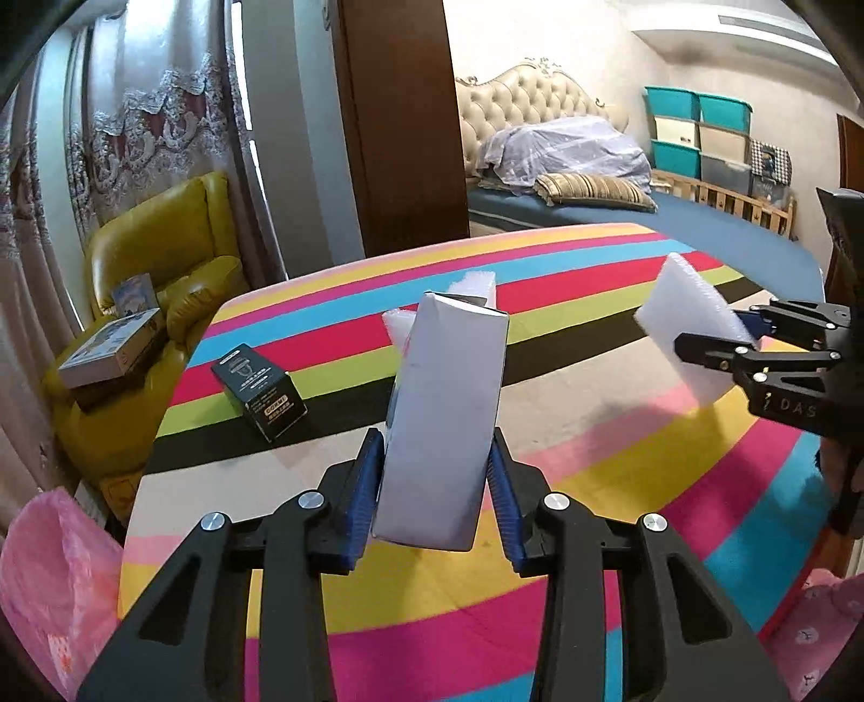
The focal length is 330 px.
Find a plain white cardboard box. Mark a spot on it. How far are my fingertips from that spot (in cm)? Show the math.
Where the fingertips would meet: at (434, 443), depth: about 13.1 cm
Plain white cardboard box: at (446, 422), depth: about 10.7 cm
Forward = object depth - fingertip depth = 10.7 - 13.1 = -2.4 cm
Right of the fingertips: about 0.4 cm
Down from the fingertips: about -1.4 cm
Straight-line distance = sqrt(forward^2 + right^2 + down^2) = sqrt((-2.4)^2 + 0.4^2 + (-1.4)^2) = 2.8 cm
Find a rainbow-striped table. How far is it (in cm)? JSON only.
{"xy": [621, 486], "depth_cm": 15.3}
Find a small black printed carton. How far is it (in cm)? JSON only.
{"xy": [260, 392], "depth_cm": 19.4}
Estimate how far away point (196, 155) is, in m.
1.088
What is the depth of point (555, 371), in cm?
23.9
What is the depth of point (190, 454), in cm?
20.3
